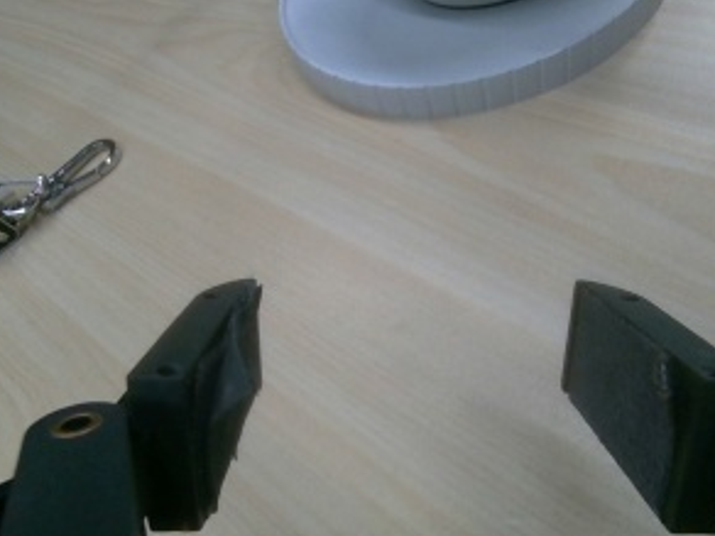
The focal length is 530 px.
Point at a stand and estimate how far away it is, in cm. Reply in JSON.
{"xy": [459, 47], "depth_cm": 20.3}
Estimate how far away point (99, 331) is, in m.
0.204
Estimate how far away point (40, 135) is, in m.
0.282
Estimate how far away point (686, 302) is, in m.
0.148
